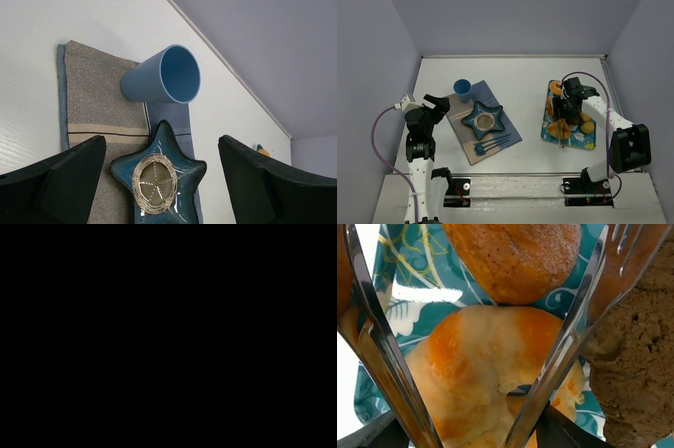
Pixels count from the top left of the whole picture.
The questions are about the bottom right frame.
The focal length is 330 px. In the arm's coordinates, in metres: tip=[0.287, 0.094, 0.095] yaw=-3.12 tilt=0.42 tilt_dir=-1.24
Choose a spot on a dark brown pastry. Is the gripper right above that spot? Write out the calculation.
Dark brown pastry: pixel (666, 330)
Going straight down, the gripper lands at: (480, 382)
Offset right in the picture ≈ 0.082 m
Offset up in the picture ≈ 0.032 m
Picture right, in the arm's axes = (cos(yaw), sin(yaw)) = (cos(-3.12), sin(-3.12)) = (-1.000, -0.022)
Picture up, in the arm's axes = (-sin(yaw), cos(yaw)) = (0.022, -1.000)
Move = offset right × picture right + offset up × picture up = 0.082 × (-1.000, -0.022) + 0.032 × (0.022, -1.000) = (-0.081, -0.034) m
Goal = tip + move = (0.287, 0.094) + (-0.081, -0.034) = (0.206, 0.060) m
Distance to move = √((-0.081)² + (-0.034)²) = 0.088 m
Lined up (within 0.02 m)? 0.088 ≥ 0.02, so no
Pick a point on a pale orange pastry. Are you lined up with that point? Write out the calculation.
Pale orange pastry: pixel (467, 380)
Going straight down, the gripper lands at: (480, 382)
Offset right in the picture ≈ -0.007 m
Offset up in the picture ≈ 0.001 m
Picture right, in the arm's axes = (cos(yaw), sin(yaw)) = (cos(-3.12), sin(-3.12)) = (-1.000, -0.022)
Picture up, in the arm's axes = (-sin(yaw), cos(yaw)) = (0.022, -1.000)
Move = offset right × picture right + offset up × picture up = -0.007 × (-1.000, -0.022) + 0.001 × (0.022, -1.000) = (0.007, -0.001) m
Goal = tip + move = (0.287, 0.094) + (0.007, -0.001) = (0.294, 0.093) m
Distance to move = √(0.007² + (-0.001)²) = 0.007 m
Lined up (within 0.02 m)? 0.007 < 0.02, so yes
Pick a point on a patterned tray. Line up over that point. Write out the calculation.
Patterned tray: pixel (404, 238)
Going straight down, the gripper lands at: (480, 382)
Offset right in the picture ≈ -0.046 m
Offset up in the picture ≈ 0.065 m
Picture right, in the arm's axes = (cos(yaw), sin(yaw)) = (cos(-3.12), sin(-3.12)) = (-1.000, -0.022)
Picture up, in the arm's axes = (-sin(yaw), cos(yaw)) = (0.022, -1.000)
Move = offset right × picture right + offset up × picture up = -0.046 × (-1.000, -0.022) + 0.065 × (0.022, -1.000) = (0.047, -0.064) m
Goal = tip + move = (0.287, 0.094) + (0.047, -0.064) = (0.334, 0.030) m
Distance to move = √(0.047² + (-0.064)²) = 0.079 m
Lined up before moving (within 0.02 m)? 0.079 ≥ 0.02, so no
